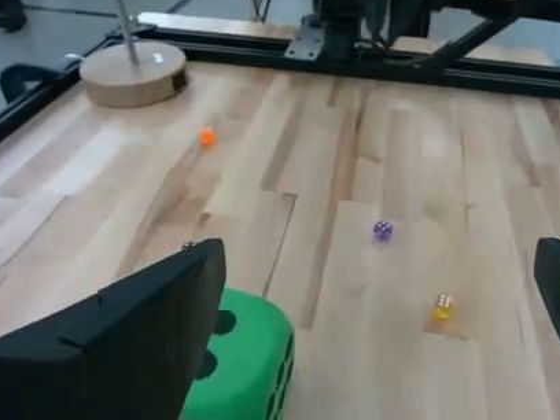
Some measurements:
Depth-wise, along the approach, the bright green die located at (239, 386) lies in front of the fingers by 8.4 cm.
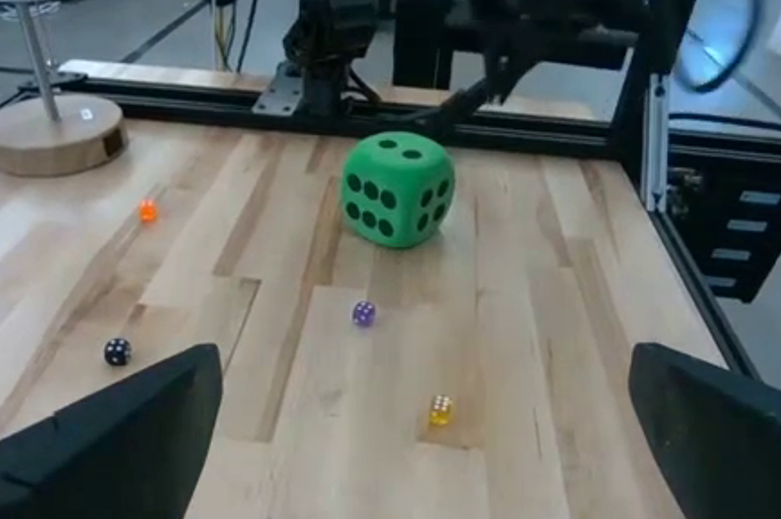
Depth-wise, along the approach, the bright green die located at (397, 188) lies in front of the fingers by 37.9 cm.
